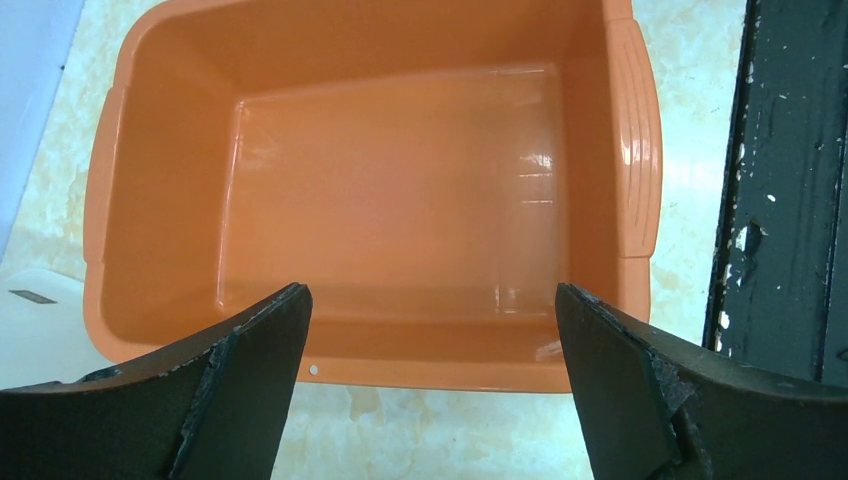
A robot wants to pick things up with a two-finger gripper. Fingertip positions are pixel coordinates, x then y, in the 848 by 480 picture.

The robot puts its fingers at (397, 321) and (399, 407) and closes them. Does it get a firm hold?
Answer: Yes

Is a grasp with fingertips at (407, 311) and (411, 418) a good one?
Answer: Yes

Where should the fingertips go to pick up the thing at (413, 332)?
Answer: [[432, 417], [448, 316]]

